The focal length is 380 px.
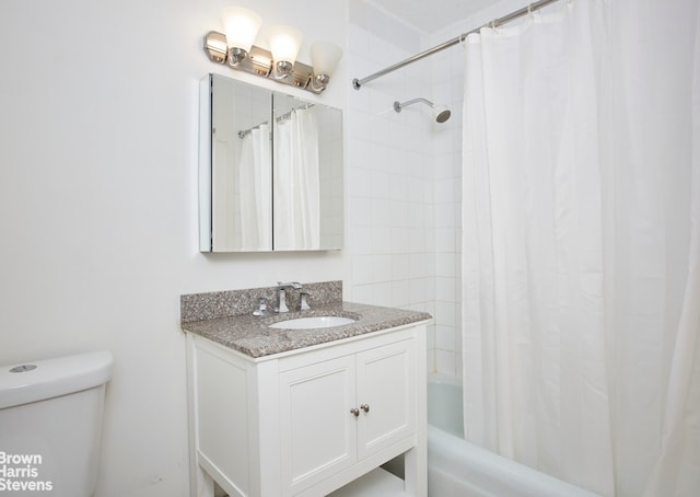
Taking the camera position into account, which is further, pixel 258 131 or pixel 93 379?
pixel 258 131

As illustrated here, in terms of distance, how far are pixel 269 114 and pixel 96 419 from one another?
3.93ft

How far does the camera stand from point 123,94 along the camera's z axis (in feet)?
4.12

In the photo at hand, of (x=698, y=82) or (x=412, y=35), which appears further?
(x=412, y=35)

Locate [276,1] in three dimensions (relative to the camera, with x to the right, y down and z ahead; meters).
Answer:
(-0.32, -1.06, 1.64)

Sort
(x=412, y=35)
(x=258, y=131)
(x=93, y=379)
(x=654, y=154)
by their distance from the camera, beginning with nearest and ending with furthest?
(x=93, y=379), (x=654, y=154), (x=258, y=131), (x=412, y=35)

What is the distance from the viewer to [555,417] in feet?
4.67

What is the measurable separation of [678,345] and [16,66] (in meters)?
2.09

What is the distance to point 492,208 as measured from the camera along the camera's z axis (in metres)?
1.57

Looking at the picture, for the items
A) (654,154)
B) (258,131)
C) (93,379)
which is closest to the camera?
(93,379)

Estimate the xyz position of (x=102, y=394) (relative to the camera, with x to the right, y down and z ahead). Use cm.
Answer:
(-70, 41, 108)

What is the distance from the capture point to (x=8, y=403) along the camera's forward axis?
89 centimetres

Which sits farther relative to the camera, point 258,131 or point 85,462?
point 258,131

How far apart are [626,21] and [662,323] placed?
1.01 m

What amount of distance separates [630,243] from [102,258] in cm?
173

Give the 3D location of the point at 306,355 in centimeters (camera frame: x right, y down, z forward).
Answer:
(-13, 31, 112)

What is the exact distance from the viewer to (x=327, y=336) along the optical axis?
116 cm

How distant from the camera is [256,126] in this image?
152 centimetres

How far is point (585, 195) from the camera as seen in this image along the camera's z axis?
134 cm

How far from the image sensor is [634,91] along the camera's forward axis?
4.17 ft

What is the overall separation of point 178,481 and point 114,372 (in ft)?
1.51

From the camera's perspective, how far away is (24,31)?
3.62 feet

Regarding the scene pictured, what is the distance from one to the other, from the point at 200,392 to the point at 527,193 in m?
1.42
